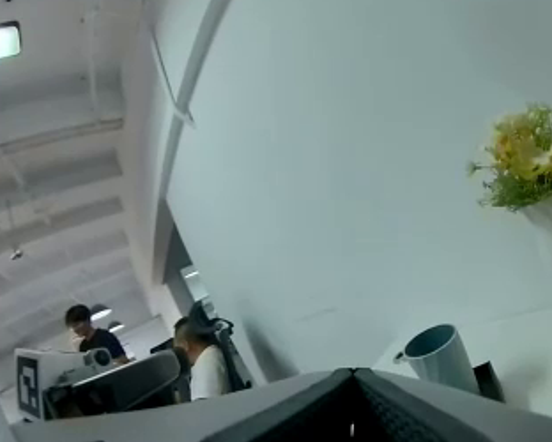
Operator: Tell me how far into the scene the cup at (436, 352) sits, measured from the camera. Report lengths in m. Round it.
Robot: roughly 0.26 m
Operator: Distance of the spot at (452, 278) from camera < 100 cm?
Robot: yes
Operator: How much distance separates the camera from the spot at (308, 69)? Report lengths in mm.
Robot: roughly 693 mm
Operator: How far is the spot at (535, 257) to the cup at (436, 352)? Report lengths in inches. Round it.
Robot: roughly 12 in
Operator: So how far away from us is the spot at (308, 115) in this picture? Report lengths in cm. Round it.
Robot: roughly 74 cm
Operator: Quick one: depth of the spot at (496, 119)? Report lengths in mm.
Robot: roughly 351 mm
